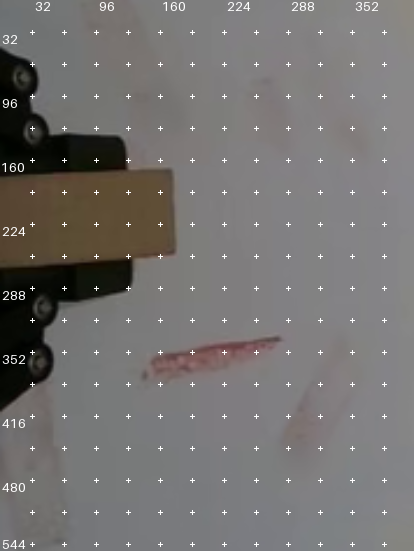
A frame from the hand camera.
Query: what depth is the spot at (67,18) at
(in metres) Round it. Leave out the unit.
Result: 0.20
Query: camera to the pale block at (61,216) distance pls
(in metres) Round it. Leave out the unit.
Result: 0.15
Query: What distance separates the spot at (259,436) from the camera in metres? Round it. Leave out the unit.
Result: 0.21
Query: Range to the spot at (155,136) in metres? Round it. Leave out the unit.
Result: 0.20
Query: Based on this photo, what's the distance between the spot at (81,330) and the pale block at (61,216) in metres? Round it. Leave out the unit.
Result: 0.05
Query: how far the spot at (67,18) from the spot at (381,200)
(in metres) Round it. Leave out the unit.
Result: 0.10
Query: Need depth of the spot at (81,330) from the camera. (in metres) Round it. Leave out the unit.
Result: 0.20
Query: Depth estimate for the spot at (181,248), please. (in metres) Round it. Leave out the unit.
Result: 0.20
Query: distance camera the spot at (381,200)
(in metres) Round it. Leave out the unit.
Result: 0.23
